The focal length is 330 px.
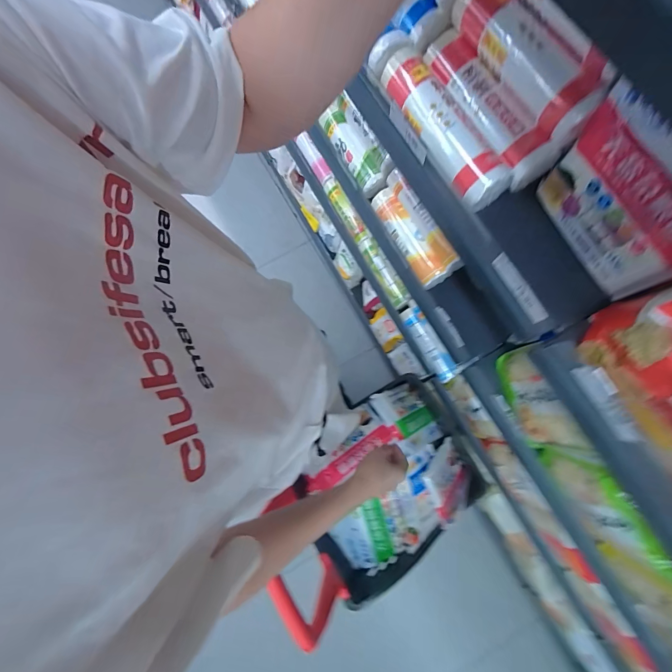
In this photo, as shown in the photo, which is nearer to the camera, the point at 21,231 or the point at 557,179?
the point at 21,231

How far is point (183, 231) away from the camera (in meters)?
0.281

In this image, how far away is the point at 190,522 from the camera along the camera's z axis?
19.3 cm

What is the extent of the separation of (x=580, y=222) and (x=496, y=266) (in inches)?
4.61

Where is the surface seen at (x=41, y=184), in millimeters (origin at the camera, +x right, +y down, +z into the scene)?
(-165, -85, 185)

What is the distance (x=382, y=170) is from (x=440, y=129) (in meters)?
0.307

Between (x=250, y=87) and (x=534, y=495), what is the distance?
3.142ft

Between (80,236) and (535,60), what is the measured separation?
53.5 centimetres

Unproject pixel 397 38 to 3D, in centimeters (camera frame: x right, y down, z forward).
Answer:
(8.8, -42.5, 47.4)

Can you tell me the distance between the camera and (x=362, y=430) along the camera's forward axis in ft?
2.977

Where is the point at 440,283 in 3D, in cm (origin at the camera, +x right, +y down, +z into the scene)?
(24.0, -12.0, 75.8)

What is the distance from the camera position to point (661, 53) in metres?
0.196

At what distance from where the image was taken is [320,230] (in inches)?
53.39

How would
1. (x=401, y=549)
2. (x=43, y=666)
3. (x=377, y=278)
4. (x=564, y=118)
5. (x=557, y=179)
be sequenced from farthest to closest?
1. (x=377, y=278)
2. (x=401, y=549)
3. (x=557, y=179)
4. (x=564, y=118)
5. (x=43, y=666)

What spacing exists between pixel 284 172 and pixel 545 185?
125.6 cm

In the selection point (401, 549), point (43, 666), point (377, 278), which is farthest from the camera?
point (377, 278)

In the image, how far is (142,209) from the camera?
24.0 centimetres

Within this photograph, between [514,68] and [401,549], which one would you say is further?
[401,549]

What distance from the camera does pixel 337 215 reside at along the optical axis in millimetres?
1127

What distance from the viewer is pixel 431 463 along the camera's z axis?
2.978 ft

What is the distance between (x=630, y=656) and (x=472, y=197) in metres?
1.085

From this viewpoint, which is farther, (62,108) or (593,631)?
(593,631)

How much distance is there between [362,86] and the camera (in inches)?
20.99
